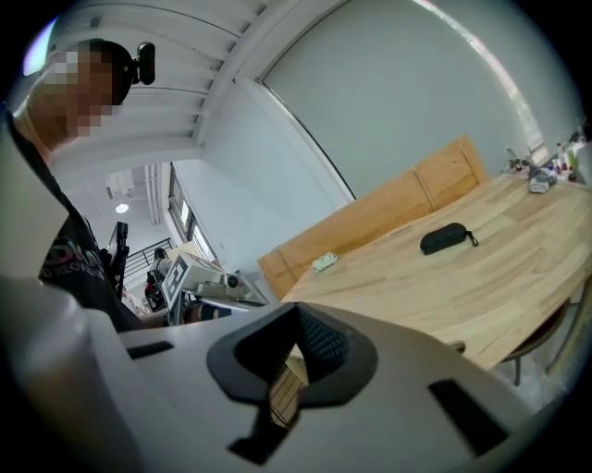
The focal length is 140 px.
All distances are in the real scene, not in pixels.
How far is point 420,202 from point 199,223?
295.7cm

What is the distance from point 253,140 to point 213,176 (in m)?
0.840

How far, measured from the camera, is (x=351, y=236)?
2.878 ft

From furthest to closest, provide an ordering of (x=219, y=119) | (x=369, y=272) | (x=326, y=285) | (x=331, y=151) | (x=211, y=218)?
(x=211, y=218), (x=219, y=119), (x=331, y=151), (x=326, y=285), (x=369, y=272)

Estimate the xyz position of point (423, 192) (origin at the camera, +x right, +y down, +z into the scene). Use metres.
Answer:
(0.689, -0.219, 0.581)

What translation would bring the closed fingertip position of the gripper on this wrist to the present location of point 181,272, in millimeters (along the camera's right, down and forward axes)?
(-132, -4, 32)

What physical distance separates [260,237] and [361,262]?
1.073 metres

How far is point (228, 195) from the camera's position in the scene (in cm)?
150.0

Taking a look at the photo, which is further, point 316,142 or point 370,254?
point 316,142

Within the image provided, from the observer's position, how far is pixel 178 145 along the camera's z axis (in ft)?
4.063

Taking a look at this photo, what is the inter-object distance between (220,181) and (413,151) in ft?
6.103

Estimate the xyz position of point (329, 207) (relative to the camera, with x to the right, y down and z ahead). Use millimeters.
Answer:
(238, -180, 948)

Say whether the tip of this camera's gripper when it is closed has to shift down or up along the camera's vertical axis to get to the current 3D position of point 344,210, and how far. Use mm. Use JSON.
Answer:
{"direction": "up", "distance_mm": 199}

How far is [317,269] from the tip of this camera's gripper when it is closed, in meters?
0.767

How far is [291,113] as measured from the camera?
956 millimetres

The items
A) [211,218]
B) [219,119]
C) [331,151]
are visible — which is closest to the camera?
[331,151]

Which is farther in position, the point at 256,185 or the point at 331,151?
the point at 256,185

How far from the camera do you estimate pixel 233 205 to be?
1.514 m

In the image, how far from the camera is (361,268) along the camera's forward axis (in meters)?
0.590

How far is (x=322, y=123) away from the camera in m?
0.879

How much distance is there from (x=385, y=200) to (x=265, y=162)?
37.49 inches

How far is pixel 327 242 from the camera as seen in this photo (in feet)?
3.231

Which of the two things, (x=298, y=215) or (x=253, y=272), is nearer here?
(x=298, y=215)

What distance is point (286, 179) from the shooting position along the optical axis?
3.458 feet

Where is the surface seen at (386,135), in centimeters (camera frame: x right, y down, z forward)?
(59.5, -64.4, 70.8)

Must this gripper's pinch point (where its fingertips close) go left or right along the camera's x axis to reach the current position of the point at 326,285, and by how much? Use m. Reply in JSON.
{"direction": "right", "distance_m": 0.158}

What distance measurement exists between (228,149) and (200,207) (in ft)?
4.046
